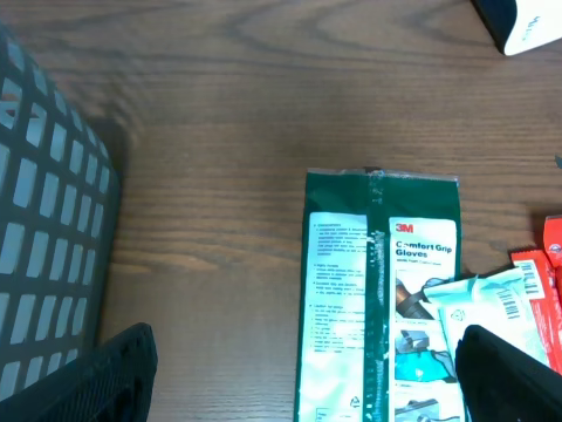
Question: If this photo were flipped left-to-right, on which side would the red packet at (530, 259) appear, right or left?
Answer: Left

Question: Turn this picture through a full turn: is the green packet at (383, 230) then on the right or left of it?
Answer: Right

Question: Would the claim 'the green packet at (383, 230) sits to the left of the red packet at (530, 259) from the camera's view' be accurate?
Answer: Yes

